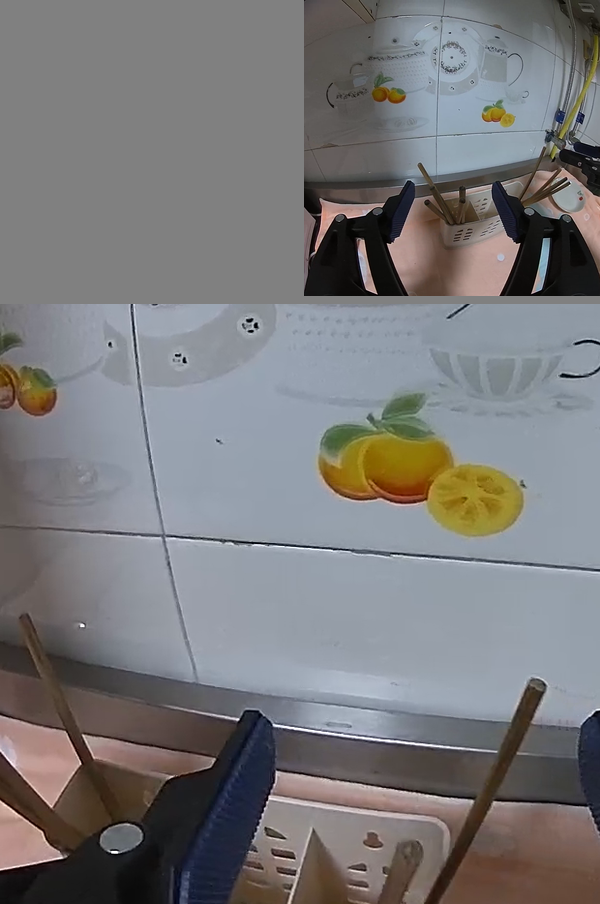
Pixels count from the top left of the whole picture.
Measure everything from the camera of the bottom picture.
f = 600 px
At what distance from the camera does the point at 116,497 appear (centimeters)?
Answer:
34.1 centimeters
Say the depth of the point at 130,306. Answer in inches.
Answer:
10.7 inches
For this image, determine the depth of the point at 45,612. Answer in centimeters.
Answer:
42.2 centimeters
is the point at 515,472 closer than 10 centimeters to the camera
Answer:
no
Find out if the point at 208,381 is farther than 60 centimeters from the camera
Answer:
no
